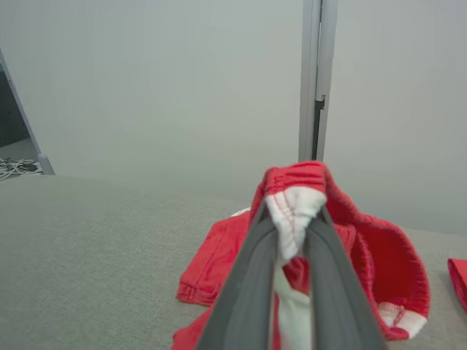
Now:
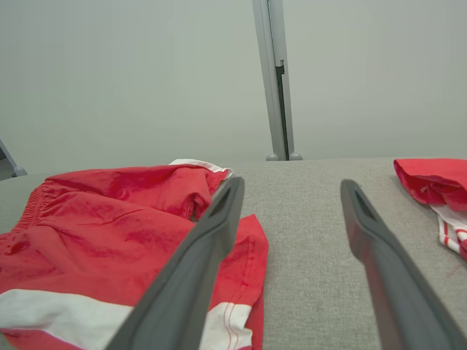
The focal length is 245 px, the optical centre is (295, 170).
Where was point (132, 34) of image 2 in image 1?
[172, 46]
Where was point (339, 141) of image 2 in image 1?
[370, 188]
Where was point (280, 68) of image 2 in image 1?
[320, 103]
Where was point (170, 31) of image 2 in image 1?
[211, 49]
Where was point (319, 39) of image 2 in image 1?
[368, 80]
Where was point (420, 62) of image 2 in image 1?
out of view
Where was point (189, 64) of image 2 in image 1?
[225, 84]
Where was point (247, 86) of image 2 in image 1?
[281, 116]
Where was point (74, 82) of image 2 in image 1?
[107, 83]
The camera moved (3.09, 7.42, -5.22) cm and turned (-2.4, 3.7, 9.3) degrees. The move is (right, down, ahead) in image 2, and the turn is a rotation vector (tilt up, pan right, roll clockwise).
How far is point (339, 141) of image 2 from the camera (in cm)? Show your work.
In image 1: (370, 188)
Lens distortion: small
Without the rotation = (370, 188) rotated by (2.4, -3.7, -9.3) degrees = (354, 167)
Disparity in y = 167 - 141 = 26 px
Pixels from centre = 167 - 170 = -3 px
Depth = (focal length * move down - pixels from centre * move ahead) / disparity = (245 * 7.42 - (-3) * (-5.22)) / 26 = (1817.9 - 15.66) / 26 = 1802.24 / 26 = 69.3 cm
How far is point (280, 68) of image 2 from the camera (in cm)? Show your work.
In image 1: (320, 103)
Lens distortion: small
Without the rotation = (320, 103) rotated by (2.4, -3.7, -9.3) degrees = (292, 90)
Disparity in y = 90 - 68 = 22 px
Pixels from centre = 90 - 170 = -80 px
Depth = (focal length * move down - pixels from centre * move ahead) / disparity = (245 * 7.42 - (-80) * (-5.22)) / 22 = (1817.9 - 417.6) / 22 = 1400.3 / 22 = 63.6 cm
